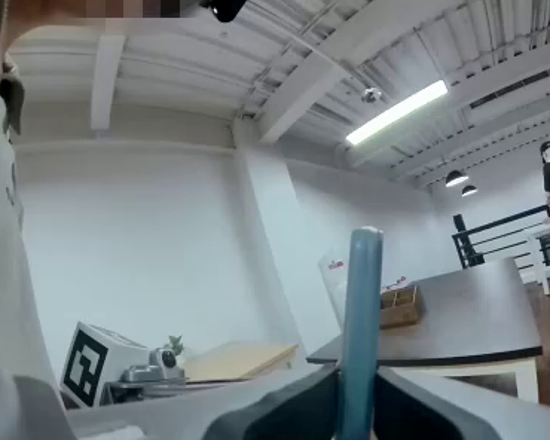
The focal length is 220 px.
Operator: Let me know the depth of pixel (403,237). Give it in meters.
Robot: 3.724 m or so.
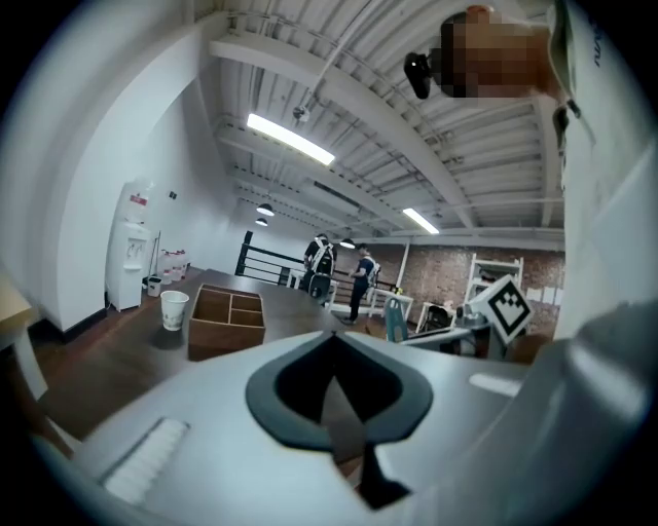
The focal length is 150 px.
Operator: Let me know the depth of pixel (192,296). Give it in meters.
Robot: 0.452 m or so.
